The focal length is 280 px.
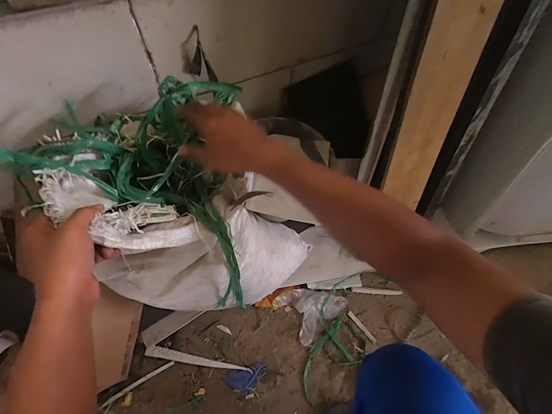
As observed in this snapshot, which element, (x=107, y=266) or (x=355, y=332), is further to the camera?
(x=355, y=332)

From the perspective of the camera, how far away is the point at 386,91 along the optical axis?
1.855ft

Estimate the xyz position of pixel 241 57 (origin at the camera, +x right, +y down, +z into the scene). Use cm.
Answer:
(-7.8, -33.3, 63.3)

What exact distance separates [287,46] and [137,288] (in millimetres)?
608

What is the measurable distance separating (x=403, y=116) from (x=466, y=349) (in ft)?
1.339

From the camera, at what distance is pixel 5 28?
1.336ft

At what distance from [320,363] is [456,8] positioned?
2.628ft

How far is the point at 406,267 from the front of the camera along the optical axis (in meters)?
0.343

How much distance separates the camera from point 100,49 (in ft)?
1.584

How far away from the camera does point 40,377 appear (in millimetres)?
248

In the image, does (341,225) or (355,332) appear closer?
(341,225)

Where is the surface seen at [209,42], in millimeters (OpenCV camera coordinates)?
(-133, -327, 565)

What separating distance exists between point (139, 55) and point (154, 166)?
213mm

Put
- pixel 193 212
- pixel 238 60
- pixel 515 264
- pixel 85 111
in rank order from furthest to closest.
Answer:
pixel 515 264, pixel 238 60, pixel 85 111, pixel 193 212

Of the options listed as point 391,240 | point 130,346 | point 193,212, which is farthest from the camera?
point 130,346

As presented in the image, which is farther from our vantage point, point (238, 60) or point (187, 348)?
point (187, 348)

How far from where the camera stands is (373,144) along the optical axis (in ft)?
2.144

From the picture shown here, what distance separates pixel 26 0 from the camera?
0.404 m

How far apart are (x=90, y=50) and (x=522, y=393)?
69.4 cm

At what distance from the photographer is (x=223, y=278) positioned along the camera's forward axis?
0.542m

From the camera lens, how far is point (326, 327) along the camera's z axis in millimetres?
803

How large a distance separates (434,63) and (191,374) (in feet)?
2.839

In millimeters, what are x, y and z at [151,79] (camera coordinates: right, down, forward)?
(-248, -252, 564)
